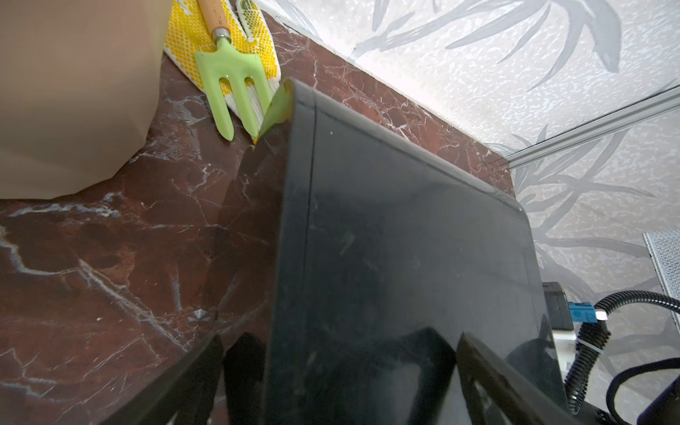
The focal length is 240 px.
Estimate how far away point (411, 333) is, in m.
0.088
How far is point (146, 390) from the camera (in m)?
0.068
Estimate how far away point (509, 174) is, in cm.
66.9
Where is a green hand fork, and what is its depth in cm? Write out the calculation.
Position in the image: (227, 64)
Endpoints: (200, 76), (260, 58)
Span in the image = √((260 - 200)² + (76 - 58)²) = 63 px
Actual span ≈ 6.9 cm
Distance from the camera = focal length × actual span / span in the image = 240 × 6.9 / 63 = 26.3 cm
